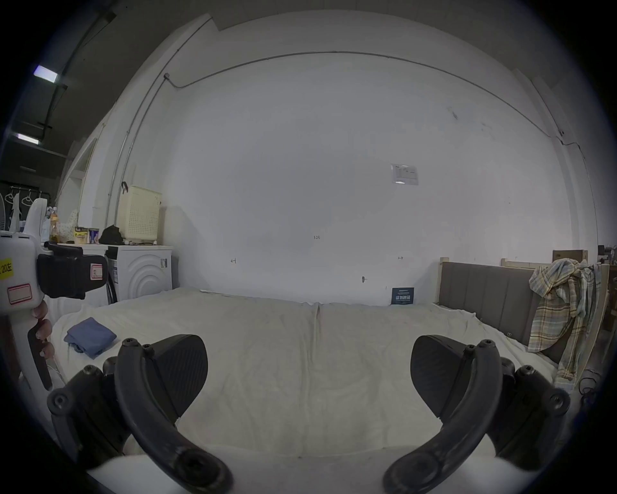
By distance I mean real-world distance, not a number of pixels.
distance from the spot at (236, 284) to the spot at (213, 392): 1.09 metres
additional distance the spot at (236, 284) beyond the spot at (213, 392): 1.03 metres
lens-to-spot at (262, 251) distance: 1.33 metres
the spot at (247, 238) camera distance: 1.35 metres
range to the spot at (268, 285): 1.32 metres
